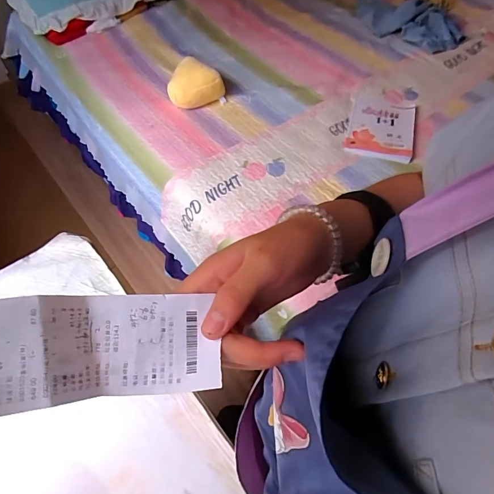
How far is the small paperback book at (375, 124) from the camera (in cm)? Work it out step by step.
Edge pixels: (347, 122), (414, 134)
Actual span ≈ 23.2 cm
Apparent span = √((414 - 347)² + (134 - 122)²) = 68 px
Focal length ≈ 380 px
Distance from the camera = focal length · actual span / apparent span = 380 · 23.2 / 68 = 129.6 cm
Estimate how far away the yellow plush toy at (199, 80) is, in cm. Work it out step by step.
Edge pixels: (166, 87), (225, 87)
Actual span ≈ 20.5 cm
Apparent span = 225 - 166 = 59 px
Distance from the camera = focal length · actual span / apparent span = 380 · 20.5 / 59 = 132.0 cm
